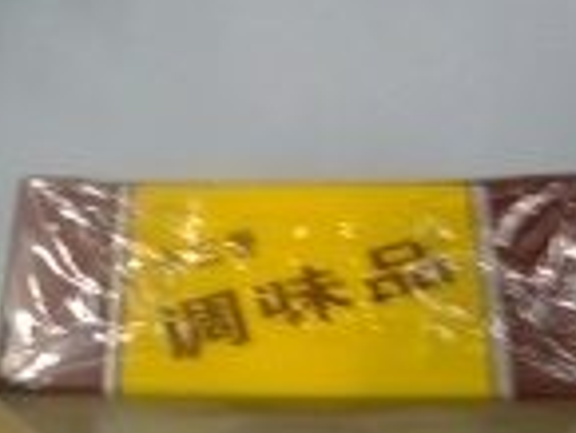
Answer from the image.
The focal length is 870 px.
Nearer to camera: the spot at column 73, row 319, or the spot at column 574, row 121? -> spot at column 73, row 319
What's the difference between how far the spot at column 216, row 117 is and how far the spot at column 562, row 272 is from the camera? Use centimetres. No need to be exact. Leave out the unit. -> 15
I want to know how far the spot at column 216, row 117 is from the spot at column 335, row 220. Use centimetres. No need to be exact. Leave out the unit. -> 15
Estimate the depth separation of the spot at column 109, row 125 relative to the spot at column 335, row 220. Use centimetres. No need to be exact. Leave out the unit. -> 15
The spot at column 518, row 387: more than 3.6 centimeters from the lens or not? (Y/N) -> Y
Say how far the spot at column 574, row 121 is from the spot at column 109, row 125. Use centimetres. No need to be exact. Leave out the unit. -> 13
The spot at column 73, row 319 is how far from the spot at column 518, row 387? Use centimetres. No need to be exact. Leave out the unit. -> 4
